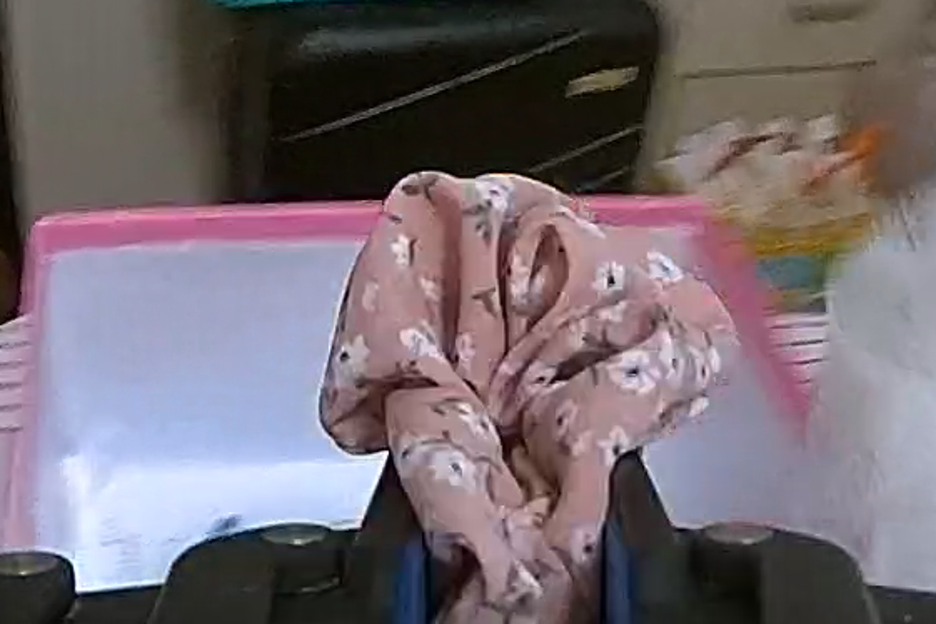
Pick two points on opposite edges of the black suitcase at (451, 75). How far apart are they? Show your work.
Actual size ≈ 34.2 cm
Opposite edges: (230, 81), (655, 70)
Apparent size = √((655 − 230)² + (81 − 70)²) = 425 px
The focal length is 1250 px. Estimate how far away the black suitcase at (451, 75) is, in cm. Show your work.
Distance = focal length × actual size / apparent size = 1250 × 34.2 / 425 = 100.6 cm
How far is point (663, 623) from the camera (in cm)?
10.0
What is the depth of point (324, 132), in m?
0.936
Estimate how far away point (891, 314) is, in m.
0.147
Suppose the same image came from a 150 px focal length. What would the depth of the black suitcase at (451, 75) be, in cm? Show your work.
Distance = focal length × actual size / apparent size = 150 × 34.2 / 425 = 12.1 cm
